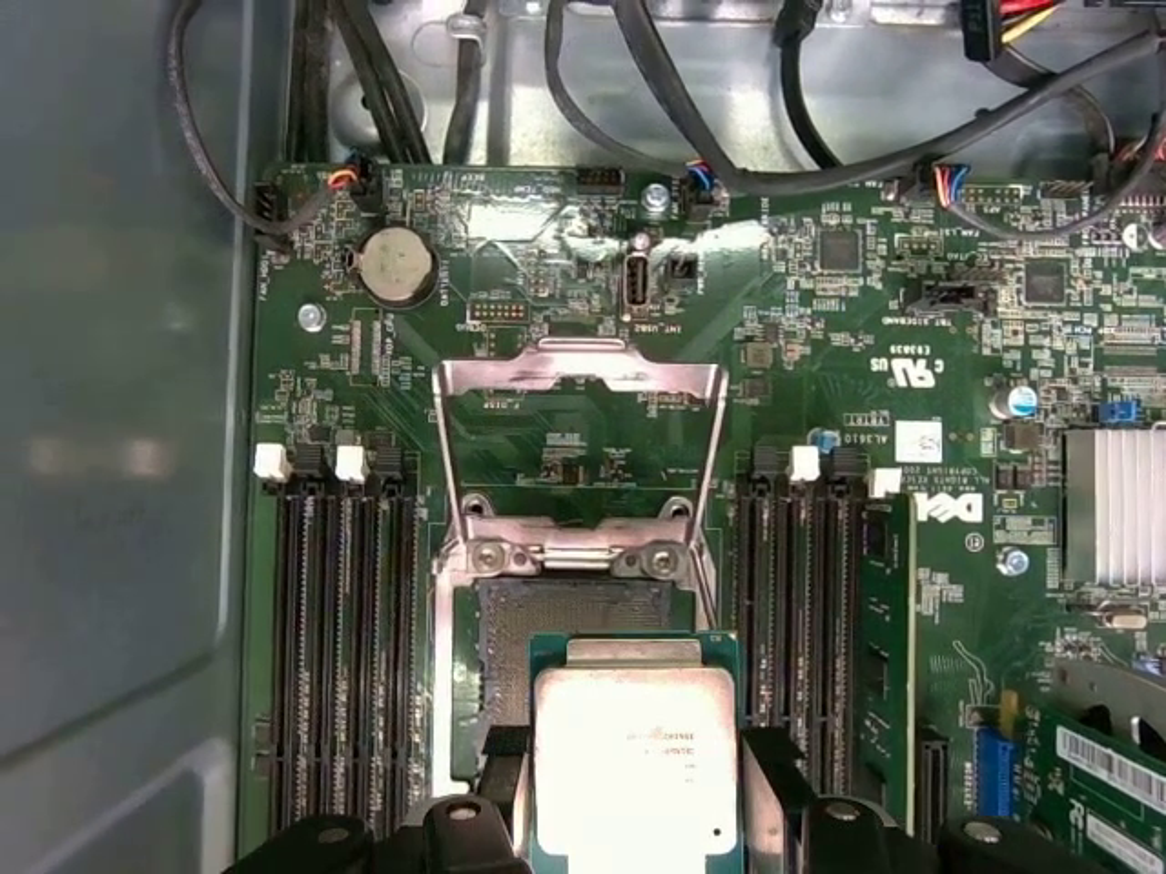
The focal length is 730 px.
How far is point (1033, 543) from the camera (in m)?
0.198
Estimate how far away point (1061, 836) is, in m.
0.166
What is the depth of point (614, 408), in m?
0.198
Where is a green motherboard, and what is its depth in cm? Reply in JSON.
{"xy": [884, 578], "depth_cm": 17.7}
